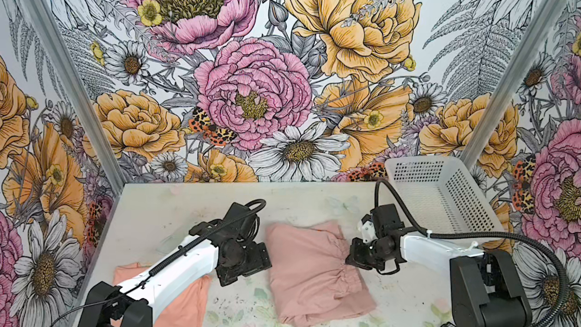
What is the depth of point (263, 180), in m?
1.27
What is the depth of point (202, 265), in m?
0.59
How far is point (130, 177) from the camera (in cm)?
125.9
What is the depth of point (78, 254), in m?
1.02
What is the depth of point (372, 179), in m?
1.28
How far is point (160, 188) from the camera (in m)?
1.24
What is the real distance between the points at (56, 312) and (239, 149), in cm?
69.8
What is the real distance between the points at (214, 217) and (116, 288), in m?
0.68
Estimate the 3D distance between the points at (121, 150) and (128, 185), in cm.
14.0
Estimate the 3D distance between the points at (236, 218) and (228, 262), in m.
0.09
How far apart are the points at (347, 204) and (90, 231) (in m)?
0.82
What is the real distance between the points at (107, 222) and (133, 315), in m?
0.83
